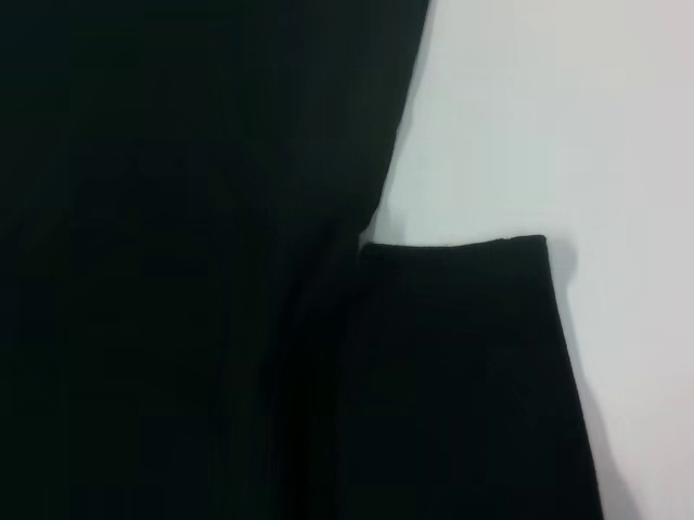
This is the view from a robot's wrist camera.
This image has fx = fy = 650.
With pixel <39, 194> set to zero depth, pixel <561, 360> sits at -3 in.
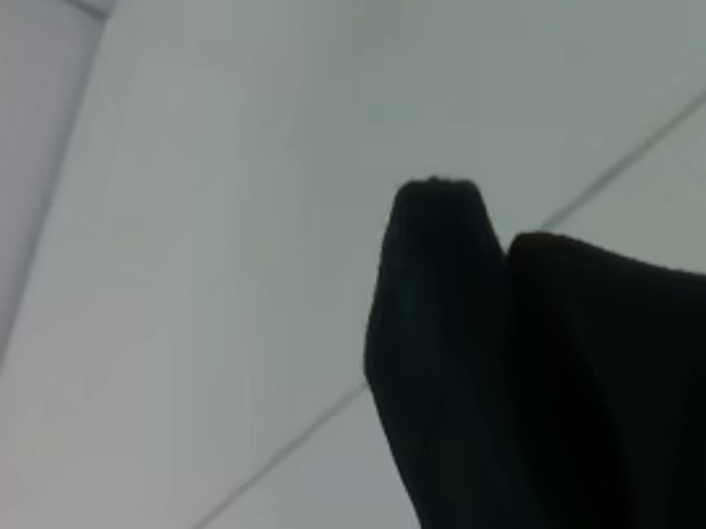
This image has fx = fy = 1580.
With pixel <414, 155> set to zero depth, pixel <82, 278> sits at 15 in.
